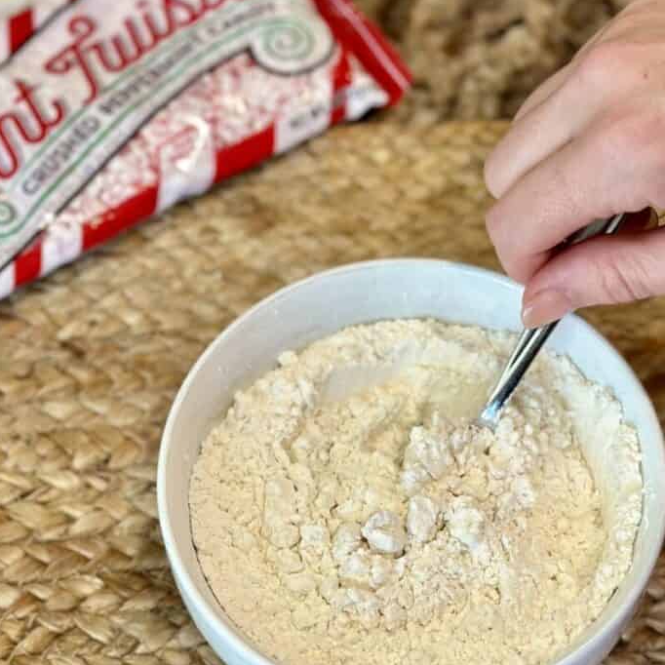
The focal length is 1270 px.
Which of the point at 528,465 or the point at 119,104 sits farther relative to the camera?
the point at 119,104

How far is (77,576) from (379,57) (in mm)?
392

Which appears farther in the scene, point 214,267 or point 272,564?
point 214,267

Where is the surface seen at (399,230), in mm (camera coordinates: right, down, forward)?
(41, -62, 773)

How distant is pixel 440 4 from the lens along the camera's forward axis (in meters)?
0.89

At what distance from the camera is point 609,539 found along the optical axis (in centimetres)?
56

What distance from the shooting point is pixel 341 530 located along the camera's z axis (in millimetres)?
561

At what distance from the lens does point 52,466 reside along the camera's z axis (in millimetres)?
670

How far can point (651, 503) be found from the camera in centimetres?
56

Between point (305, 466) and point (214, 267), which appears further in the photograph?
point (214, 267)

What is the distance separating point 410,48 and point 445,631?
46cm

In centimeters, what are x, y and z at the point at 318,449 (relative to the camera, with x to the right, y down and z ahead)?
(-1, 6, 60)

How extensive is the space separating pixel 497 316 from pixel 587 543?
0.44 feet

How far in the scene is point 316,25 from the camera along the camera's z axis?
825 millimetres

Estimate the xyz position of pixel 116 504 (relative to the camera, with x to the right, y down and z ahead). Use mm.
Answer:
(-110, 88, 655)

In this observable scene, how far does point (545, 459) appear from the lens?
59cm

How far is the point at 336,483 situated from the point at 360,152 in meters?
0.29

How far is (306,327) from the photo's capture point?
0.65 meters

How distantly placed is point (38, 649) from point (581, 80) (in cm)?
36

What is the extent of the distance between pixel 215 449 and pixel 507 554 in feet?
0.48

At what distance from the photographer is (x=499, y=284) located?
64 centimetres
